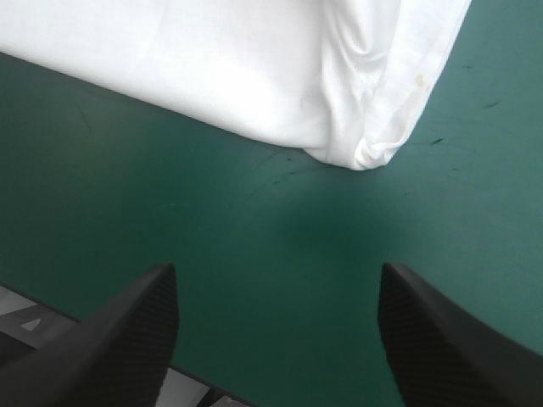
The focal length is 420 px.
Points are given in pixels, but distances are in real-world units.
Euclidean the point at (477, 333)–the point at (191, 153): 19.9cm
the point at (382, 243) z distance from camera: 23.6cm
true distance the point at (382, 243) to the point at (148, 244): 14.2cm
the point at (501, 152) z distance from camera: 22.3cm
deeper object, the point at (477, 333) vs the point at (261, 161): the point at (261, 161)
distance from camera to the point at (148, 244): 26.2cm
the point at (288, 34) depth: 23.4cm
